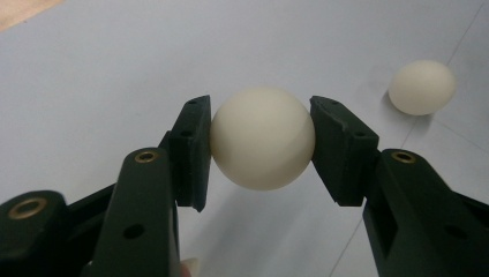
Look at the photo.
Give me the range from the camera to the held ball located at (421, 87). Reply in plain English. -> Maybe 17.0 cm.
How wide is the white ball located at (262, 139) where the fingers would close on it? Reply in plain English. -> The white ball located at (262, 139): about 4.4 cm.
